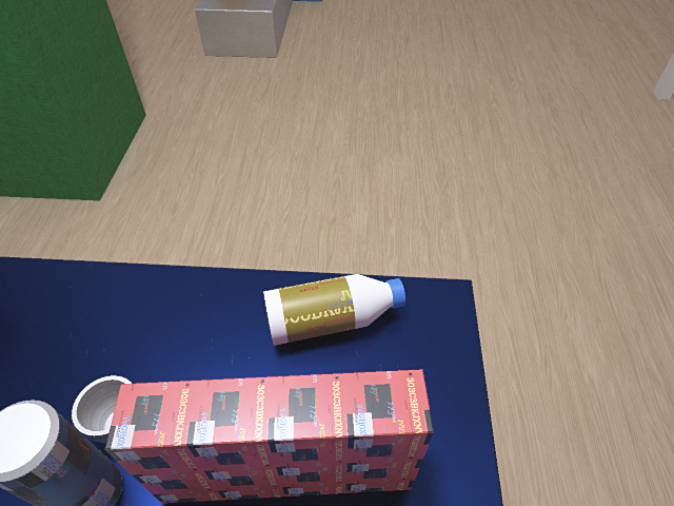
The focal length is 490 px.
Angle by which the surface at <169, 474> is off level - 90°
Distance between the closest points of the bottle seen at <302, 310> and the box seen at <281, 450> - 9 centimeters
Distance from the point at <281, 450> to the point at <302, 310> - 17 centimeters
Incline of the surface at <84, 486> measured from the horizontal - 90°
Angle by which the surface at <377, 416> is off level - 0°
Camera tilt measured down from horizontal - 50°
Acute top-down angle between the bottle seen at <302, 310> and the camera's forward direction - 77°
